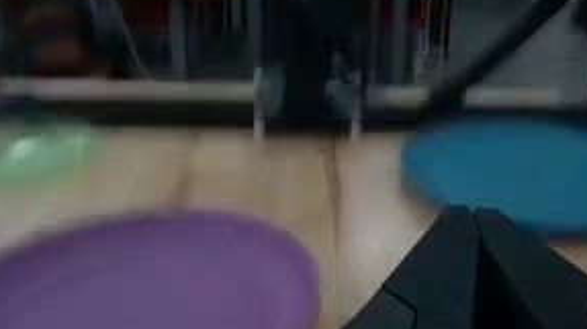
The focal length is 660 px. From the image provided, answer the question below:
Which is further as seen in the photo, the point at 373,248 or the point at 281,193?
the point at 281,193

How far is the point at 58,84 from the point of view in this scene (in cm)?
90.8

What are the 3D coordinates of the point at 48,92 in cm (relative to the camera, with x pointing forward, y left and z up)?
(86.5, 28.9, 8.8)

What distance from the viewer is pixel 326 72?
0.768 metres

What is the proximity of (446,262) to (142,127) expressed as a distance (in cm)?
73.1

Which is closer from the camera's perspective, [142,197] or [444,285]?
[444,285]

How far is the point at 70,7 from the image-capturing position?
3.541 metres

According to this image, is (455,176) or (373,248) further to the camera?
(455,176)

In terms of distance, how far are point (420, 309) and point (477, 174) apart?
592mm

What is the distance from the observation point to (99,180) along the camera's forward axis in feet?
2.139

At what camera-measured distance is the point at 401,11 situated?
3.169 meters

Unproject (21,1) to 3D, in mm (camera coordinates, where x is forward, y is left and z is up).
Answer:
(3554, 1323, 818)

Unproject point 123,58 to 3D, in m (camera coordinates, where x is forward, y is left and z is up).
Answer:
(3.502, 0.824, 0.535)

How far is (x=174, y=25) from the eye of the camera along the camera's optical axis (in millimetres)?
3508

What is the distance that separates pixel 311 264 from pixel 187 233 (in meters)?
0.104

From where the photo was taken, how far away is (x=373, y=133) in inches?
30.29

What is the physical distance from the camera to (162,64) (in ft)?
12.026

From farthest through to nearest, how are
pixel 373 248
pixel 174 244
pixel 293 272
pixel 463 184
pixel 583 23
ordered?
pixel 463 184
pixel 373 248
pixel 174 244
pixel 293 272
pixel 583 23

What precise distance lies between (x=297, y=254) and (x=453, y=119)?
1.506ft

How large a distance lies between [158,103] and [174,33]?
9.186 ft

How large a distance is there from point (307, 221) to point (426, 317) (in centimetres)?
49.6

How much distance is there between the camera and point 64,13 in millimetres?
3496

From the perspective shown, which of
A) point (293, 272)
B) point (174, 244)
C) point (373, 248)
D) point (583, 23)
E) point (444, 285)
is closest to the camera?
point (444, 285)
